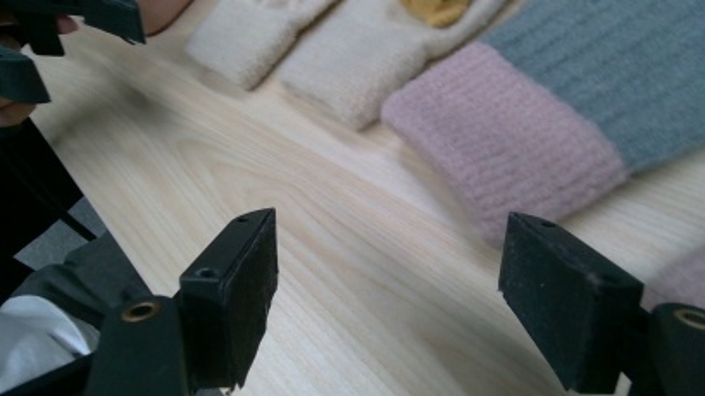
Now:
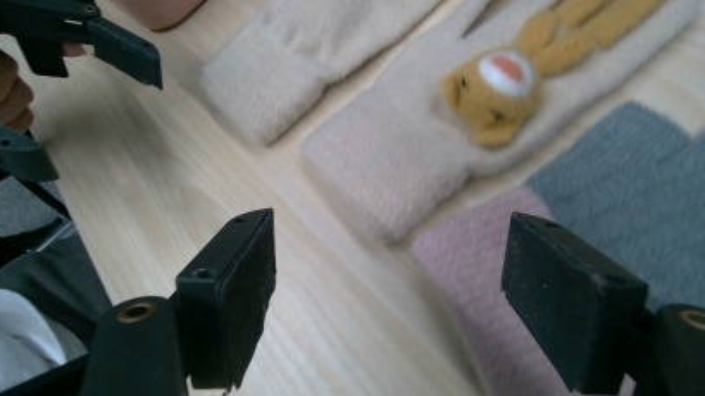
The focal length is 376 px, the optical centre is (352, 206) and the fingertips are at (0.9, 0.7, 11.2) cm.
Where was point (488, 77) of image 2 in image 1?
out of view
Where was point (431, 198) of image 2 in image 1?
[395, 75]
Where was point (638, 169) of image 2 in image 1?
[576, 8]
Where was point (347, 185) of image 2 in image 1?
[319, 83]
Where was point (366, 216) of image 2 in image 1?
[338, 101]
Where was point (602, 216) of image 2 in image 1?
[548, 48]
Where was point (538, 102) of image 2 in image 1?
out of view
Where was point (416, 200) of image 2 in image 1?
[381, 78]
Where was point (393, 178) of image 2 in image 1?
[359, 66]
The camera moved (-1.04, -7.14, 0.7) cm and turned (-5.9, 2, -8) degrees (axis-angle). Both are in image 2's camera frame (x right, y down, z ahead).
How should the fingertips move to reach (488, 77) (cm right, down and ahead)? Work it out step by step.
Match in image 1: out of view, so can't triangulate
Depth ≈ 15.9 cm
Right of the camera = (x − centre x) × depth ÷ focal length = (488 − 352) × 15.9 ÷ 376 = 5.8 cm
Down from the camera = (y − centre y) × depth ÷ focal length = (77 − 206) × 15.9 ÷ 376 = -5.5 cm
From the fingertips = (right, down, depth) − fingertips = (5.8, -5.5, 15.9) − (0.9, 0.7, 11.2) = (4.9, -6.2, 4.7) cm
Between the fingers? no
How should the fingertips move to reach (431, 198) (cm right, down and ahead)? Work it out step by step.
Match in image 1: (395, 75)
Lens distortion: small
With the camera's turn undone = (395, 75) rotated by (5.9, -2, 8) degrees = (405, 37)
Shift in y = 37 − 198 = -161 px
Pixels from centre = 37 − 206 = -169 px
Depth = (focal length × move down − pixels from centre × move ahead) ÷ shift = (376 × (-7.14) − (-169) × 0.7) ÷ (-161) = (-2684.64 − (-118.3)) ÷ (-161) = -2566.34 ÷ (-161) = 15.9 cm
Right of the camera = (x − centre x) × depth ÷ focal length = (431 − 352) × 15.9 ÷ 376 = 3.3 cm
Down from the camera = (y − centre y) × depth ÷ focal length = (198 − 206) × 15.9 ÷ 376 = -0.3 cm
From the fingertips = (right, down, depth) − fingertips = (3.3, -0.3, 15.9) − (0.9, 0.7, 11.2) = (2.4, -1.0, 4.7) cm
Between the fingers? no
